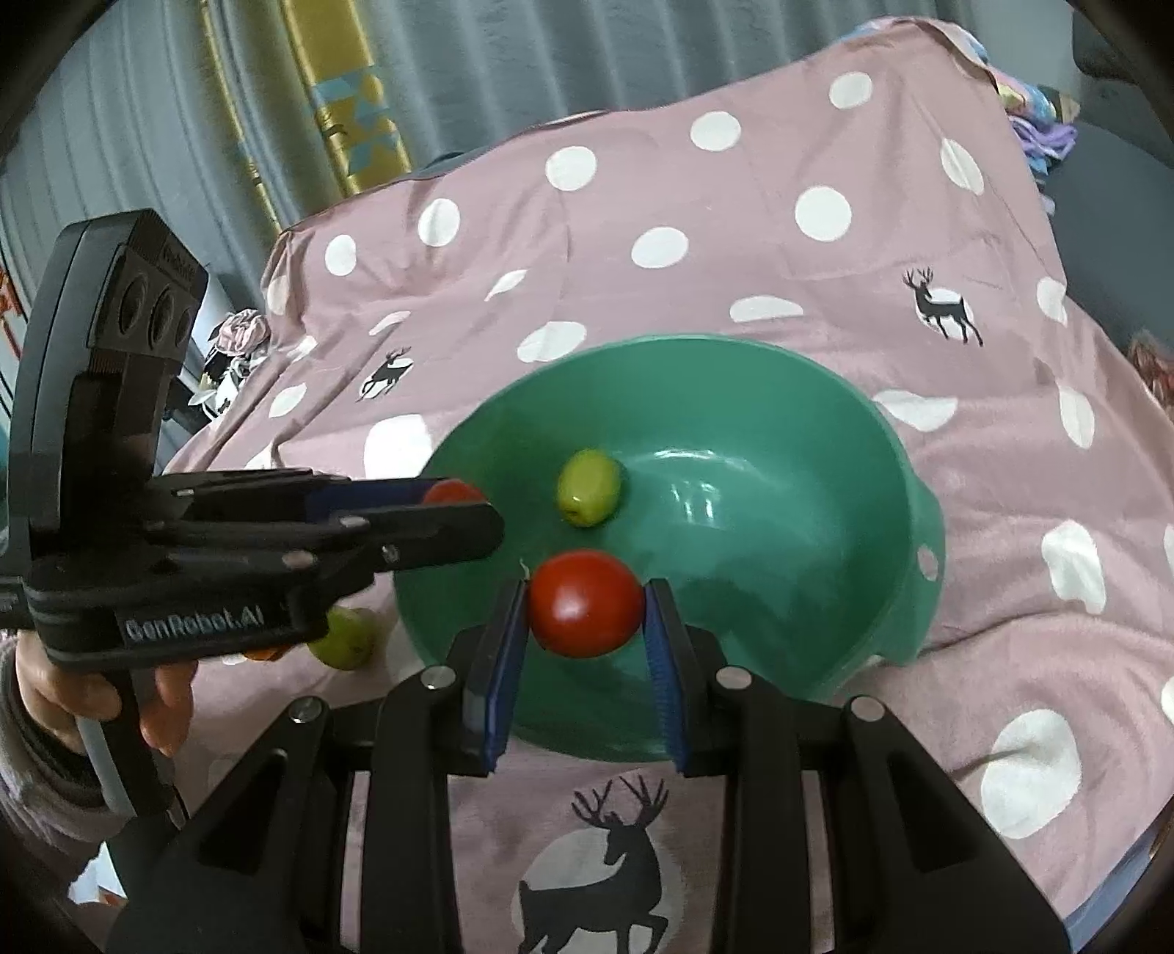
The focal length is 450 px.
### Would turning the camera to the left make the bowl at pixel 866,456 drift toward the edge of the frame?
yes

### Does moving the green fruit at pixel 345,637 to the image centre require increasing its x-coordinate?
yes

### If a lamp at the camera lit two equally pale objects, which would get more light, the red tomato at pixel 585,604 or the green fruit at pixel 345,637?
the red tomato

